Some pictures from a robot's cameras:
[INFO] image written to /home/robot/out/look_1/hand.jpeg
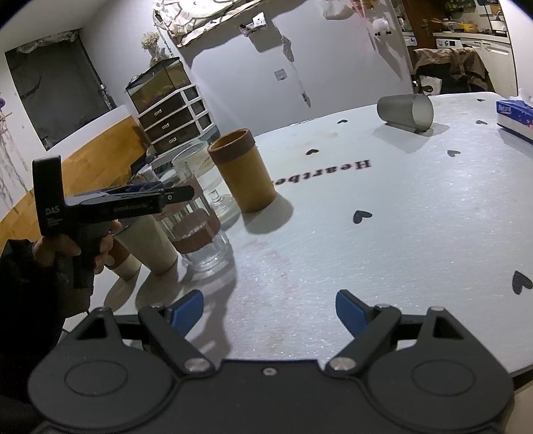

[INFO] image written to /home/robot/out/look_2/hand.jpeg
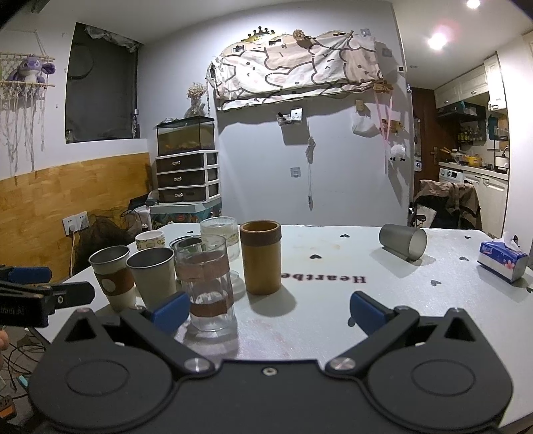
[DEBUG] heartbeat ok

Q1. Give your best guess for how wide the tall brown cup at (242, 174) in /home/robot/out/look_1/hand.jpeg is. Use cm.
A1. 6.7 cm

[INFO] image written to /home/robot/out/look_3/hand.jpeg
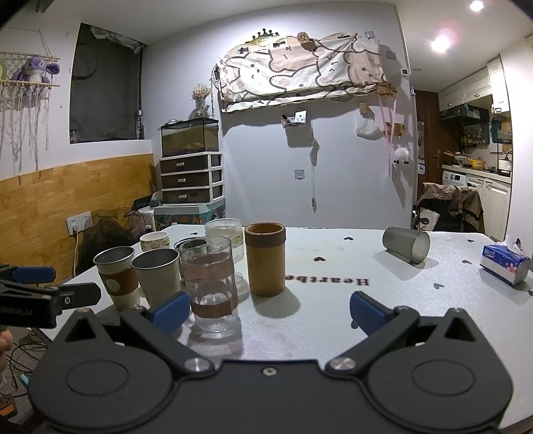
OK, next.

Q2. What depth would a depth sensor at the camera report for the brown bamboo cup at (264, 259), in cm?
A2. 41.8 cm

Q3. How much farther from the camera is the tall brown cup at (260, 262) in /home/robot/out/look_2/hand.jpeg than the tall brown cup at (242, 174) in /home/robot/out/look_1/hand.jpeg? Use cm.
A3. 5.7 cm

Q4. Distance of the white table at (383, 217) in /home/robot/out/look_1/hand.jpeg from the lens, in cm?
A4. 27.6 cm

